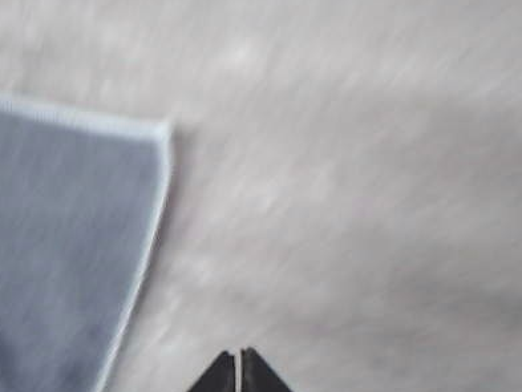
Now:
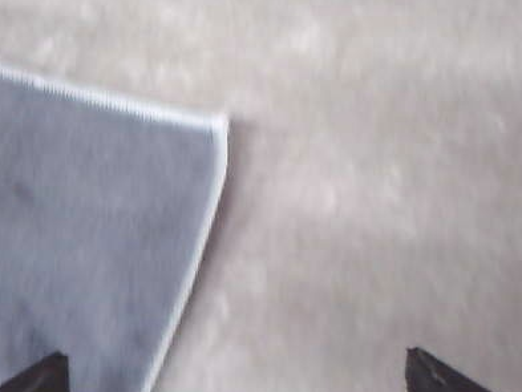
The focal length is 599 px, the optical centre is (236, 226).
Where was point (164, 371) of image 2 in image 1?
[118, 363]
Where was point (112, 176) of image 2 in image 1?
[62, 185]
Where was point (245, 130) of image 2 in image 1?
[187, 138]
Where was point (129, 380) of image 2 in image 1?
[85, 374]
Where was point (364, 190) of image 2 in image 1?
[296, 189]
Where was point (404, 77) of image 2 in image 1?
[328, 88]
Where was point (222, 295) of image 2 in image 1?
[171, 289]
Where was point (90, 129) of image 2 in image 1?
[40, 142]
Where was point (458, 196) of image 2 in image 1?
[378, 190]
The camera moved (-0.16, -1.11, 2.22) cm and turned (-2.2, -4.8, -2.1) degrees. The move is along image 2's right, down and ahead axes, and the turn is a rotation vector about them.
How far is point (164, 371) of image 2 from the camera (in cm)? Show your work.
Same point in image 1: (118, 363)
Lens distortion: small
With the camera's turn undone = (118, 363) rotated by (2.2, 4.8, 2.1) degrees = (166, 334)
Shift in y = 334 - 371 = -37 px
Pixels from centre = 334 - 226 = 108 px
Depth = (focal length * move down - pixels from centre * move ahead) / shift = (599 * (-1.11) - 108 * 2.22) / (-37) = (-664.89 - 239.76) / (-37) = -904.65 / (-37) = 24.4 cm
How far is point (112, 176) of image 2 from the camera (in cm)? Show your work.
Same point in image 1: (62, 185)
Lens distortion: small
With the camera's turn undone = (62, 185) rotated by (2.2, 4.8, 2.1) degrees = (117, 158)
Shift in y = 158 - 176 = -18 px
Pixels from centre = 158 - 226 = -68 px
Depth = (focal length * move down - pixels from centre * move ahead) / shift = (599 * (-1.11) - (-68) * 2.22) / (-18) = (-664.89 - (-150.96)) / (-18) = -513.93 / (-18) = 28.6 cm
